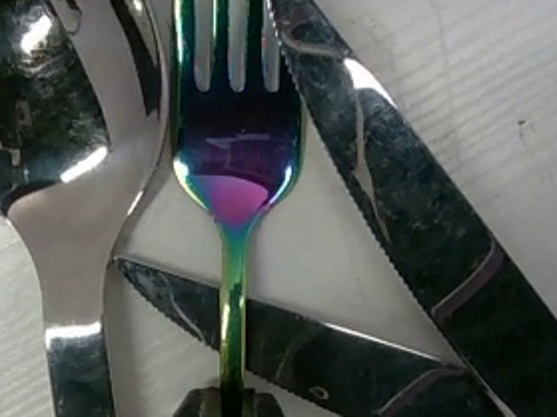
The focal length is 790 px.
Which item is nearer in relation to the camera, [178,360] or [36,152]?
[36,152]

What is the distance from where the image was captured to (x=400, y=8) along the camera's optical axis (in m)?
0.144

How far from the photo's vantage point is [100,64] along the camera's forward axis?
0.123m

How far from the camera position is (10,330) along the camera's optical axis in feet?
0.476

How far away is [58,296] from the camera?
13.8cm

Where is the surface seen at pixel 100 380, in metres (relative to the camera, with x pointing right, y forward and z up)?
(-0.032, 0.139, -0.031)

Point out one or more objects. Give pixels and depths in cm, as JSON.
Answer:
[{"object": "rainbow fork", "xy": [234, 164], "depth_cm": 13.7}]

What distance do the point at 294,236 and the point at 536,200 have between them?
44 mm

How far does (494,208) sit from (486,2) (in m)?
0.036

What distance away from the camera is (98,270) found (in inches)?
5.41

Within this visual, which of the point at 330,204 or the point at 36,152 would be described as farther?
the point at 330,204

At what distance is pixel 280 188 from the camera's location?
5.47 inches

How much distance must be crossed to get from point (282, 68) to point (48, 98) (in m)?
0.039

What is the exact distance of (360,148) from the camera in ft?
0.442

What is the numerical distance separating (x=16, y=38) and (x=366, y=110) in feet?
0.186

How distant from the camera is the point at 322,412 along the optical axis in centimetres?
14.7

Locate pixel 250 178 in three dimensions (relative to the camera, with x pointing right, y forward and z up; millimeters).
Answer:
(-5, 137, 5)
